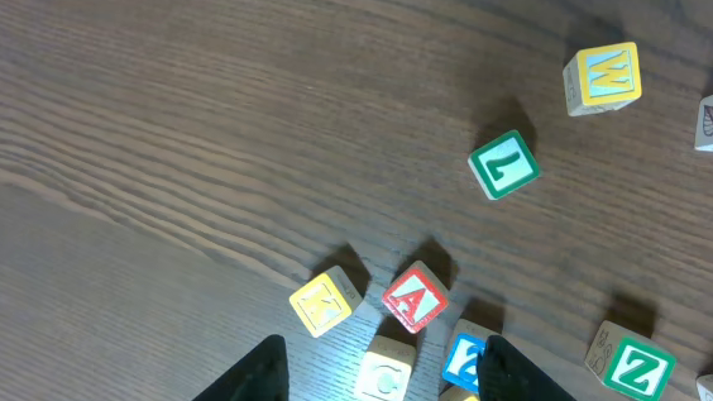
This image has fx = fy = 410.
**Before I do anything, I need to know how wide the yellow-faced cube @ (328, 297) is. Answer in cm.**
3.8 cm

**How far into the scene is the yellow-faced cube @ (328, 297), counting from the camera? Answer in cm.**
24.9 cm

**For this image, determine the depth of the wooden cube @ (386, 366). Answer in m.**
0.244 m

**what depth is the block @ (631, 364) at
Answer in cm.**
22.1 cm

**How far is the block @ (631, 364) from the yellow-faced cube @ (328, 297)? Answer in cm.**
17.3 cm

